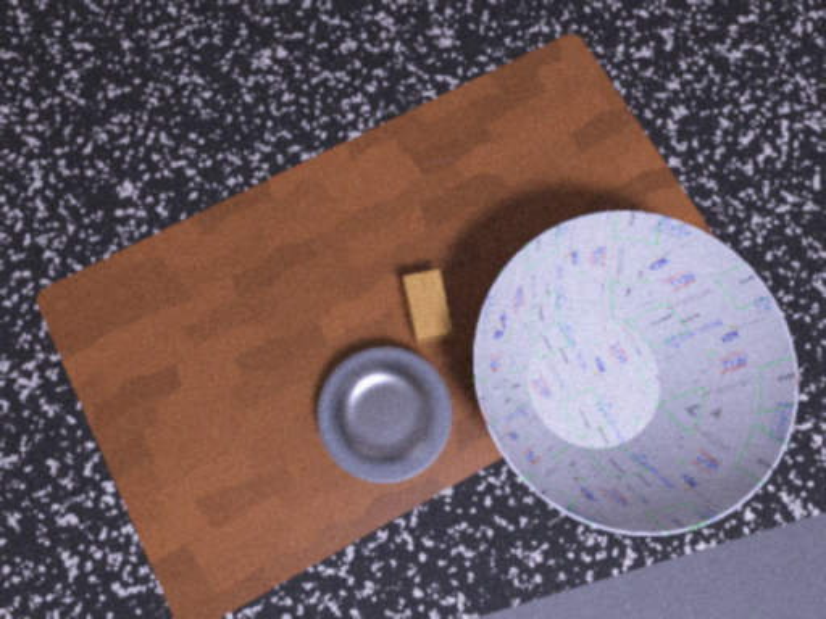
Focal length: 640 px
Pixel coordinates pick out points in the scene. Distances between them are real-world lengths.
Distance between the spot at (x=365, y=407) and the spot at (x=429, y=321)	9 centimetres
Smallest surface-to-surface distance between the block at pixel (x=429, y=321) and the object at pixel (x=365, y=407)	1 centimetre
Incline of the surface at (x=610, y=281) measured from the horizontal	59°
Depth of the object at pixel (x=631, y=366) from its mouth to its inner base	10 centimetres
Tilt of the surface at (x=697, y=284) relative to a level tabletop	62°
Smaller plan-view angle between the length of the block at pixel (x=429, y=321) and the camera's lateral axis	78°
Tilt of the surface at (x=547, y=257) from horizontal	63°
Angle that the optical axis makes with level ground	77°
